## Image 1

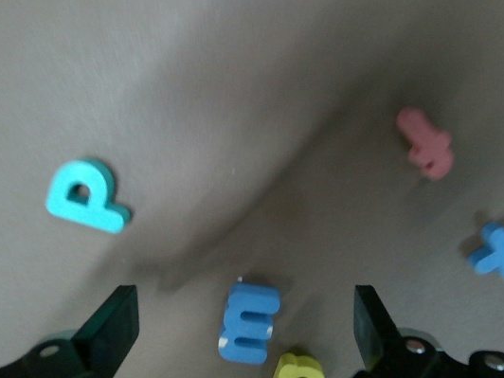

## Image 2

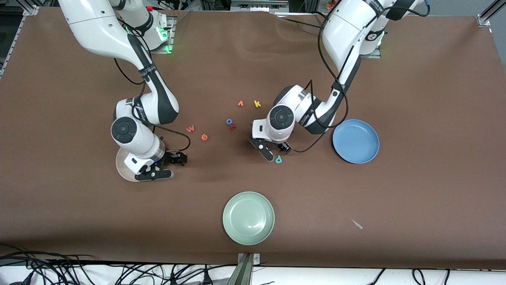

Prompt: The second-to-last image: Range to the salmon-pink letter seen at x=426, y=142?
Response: Around 15.8 cm.

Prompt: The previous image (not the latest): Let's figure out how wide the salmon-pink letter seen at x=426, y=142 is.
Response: Around 1.8 cm.

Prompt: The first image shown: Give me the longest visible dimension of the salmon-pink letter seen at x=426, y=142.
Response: Around 3.4 cm.

